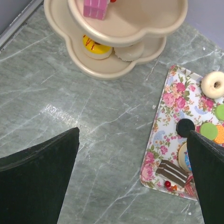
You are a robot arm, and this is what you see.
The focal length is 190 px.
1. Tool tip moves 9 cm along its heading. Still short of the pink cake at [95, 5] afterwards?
yes
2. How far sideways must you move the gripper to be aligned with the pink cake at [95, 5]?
6.1 cm to the left
